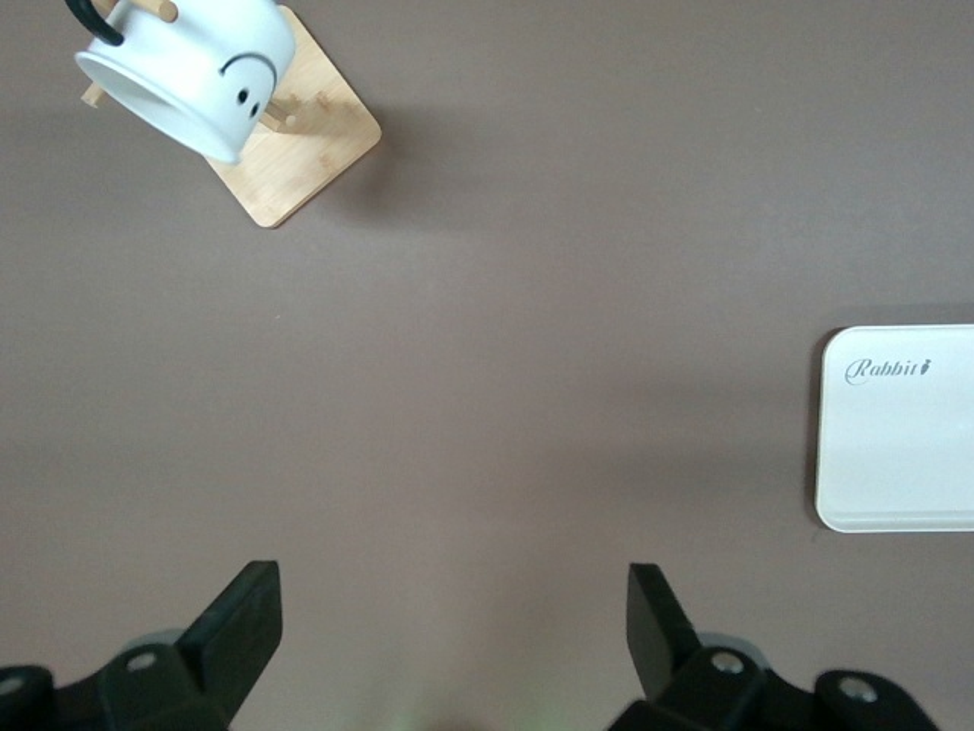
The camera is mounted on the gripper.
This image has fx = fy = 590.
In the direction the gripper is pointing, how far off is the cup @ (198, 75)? The cup @ (198, 75) is 6.9 inches ahead.
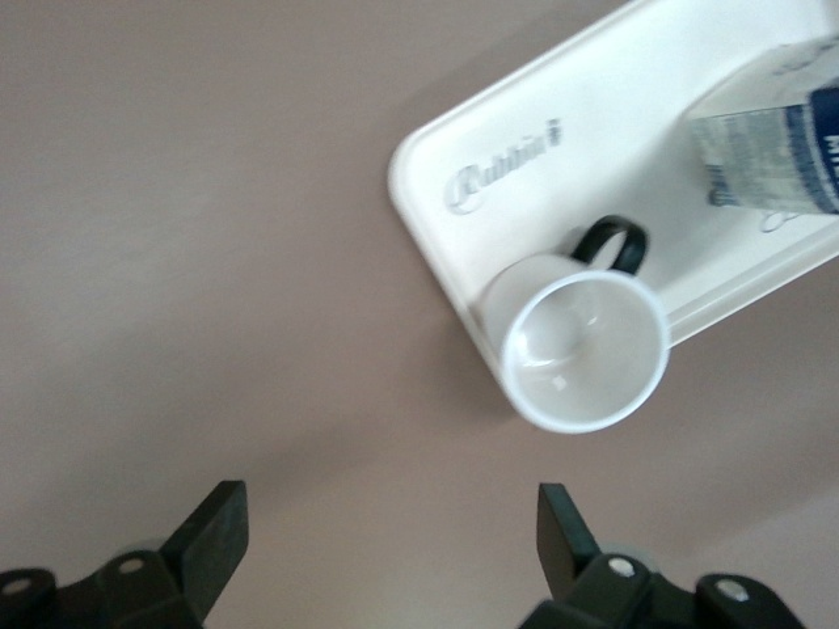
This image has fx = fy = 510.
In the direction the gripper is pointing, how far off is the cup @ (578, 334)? The cup @ (578, 334) is 8.3 inches ahead.
